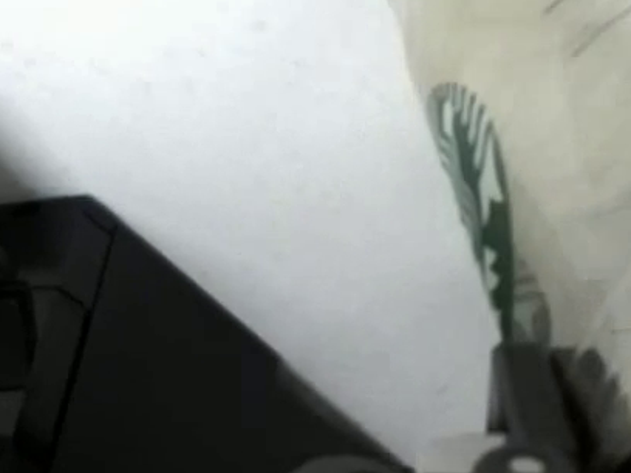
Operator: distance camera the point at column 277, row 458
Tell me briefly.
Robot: About 43.2 cm.
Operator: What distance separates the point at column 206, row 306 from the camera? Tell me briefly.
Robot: The depth is 42.5 cm.
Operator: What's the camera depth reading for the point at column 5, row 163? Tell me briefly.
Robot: Somewhere near 38.4 cm.
